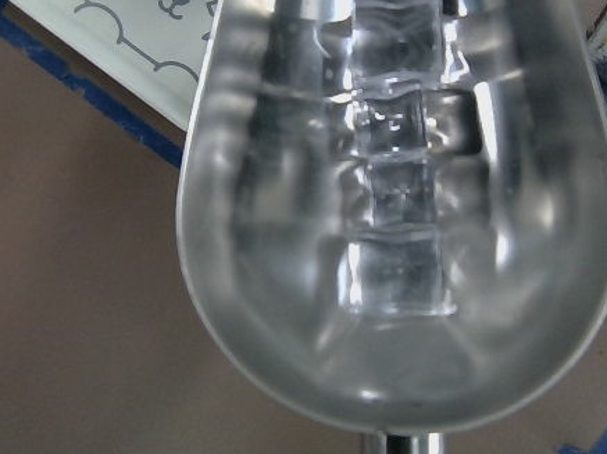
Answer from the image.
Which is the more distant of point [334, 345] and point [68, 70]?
Probably point [68, 70].
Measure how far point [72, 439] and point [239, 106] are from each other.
Somewhere around 10.7 inches.
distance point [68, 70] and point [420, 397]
They're about 10.9 inches apart.
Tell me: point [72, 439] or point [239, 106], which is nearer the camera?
Point [239, 106], I think.
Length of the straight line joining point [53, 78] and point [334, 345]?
~10.3 inches
